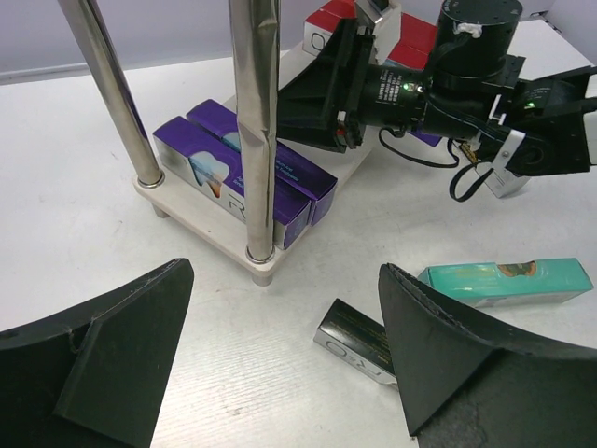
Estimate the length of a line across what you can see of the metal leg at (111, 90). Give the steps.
Physical span ≈ 2.3 cm
Opposite edges: (102, 95), (127, 84)
Span in the image = √((127 - 102)² + (95 - 84)²) = 27 px
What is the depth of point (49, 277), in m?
0.414
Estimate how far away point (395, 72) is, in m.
0.325
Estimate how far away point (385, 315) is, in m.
0.140
